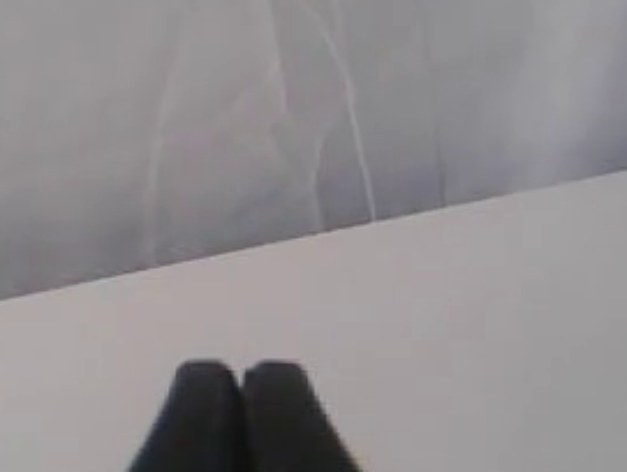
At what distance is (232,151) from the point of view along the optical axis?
0.716 meters

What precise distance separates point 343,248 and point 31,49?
23.1cm

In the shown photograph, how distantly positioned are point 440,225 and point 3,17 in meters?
0.302

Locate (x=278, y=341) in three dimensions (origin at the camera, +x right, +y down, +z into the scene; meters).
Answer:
(-0.020, 0.058, 0.641)

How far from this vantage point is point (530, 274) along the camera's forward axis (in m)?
0.671

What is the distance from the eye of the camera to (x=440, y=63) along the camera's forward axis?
70.3 cm

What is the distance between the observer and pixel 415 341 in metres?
0.624

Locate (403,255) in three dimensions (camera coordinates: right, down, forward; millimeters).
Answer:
(55, 12, 710)

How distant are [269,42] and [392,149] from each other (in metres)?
0.110

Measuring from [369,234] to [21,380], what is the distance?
0.784 ft

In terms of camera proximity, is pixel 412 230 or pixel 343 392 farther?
pixel 412 230

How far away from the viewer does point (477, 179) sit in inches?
29.54

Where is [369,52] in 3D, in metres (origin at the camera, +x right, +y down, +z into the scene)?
(0.034, -0.112, 0.692)

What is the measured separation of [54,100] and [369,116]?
19.6 centimetres

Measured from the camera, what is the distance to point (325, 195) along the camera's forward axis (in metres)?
0.741

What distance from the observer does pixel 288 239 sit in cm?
75.5

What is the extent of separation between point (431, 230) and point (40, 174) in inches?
9.84

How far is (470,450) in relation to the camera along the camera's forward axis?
1.774 ft

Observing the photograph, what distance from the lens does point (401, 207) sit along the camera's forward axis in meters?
0.754
